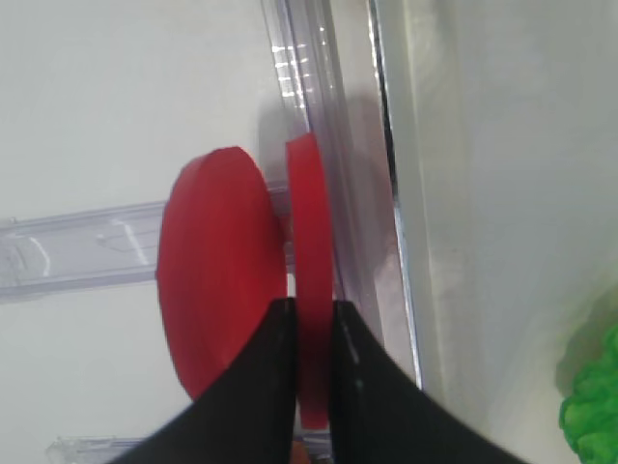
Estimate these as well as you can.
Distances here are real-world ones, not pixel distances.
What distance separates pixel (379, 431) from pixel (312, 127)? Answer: 12.4 centimeters
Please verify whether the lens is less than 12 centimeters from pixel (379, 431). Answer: yes
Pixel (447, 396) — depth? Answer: 21.0 centimeters
